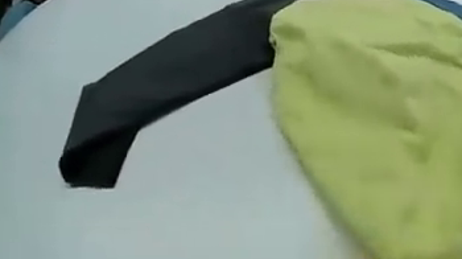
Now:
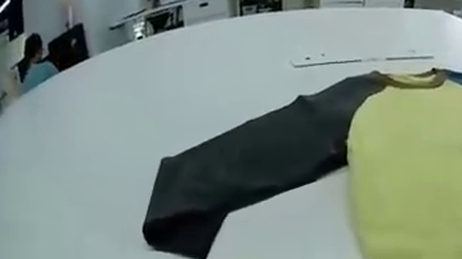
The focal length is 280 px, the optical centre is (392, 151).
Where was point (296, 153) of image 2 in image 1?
[200, 68]
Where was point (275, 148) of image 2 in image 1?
[182, 63]
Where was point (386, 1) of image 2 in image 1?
out of view
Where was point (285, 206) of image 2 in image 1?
[171, 129]
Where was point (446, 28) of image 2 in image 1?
out of view
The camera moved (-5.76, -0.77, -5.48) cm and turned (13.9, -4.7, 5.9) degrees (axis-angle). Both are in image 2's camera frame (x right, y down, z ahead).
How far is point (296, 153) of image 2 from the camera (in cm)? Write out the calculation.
Same point in image 1: (200, 68)
Lens distortion: too large to triangulate
Estimated depth ≈ 27.4 cm
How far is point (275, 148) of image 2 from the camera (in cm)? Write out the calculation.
Same point in image 1: (182, 63)
Lens distortion: too large to triangulate
Estimated depth ≈ 27.5 cm
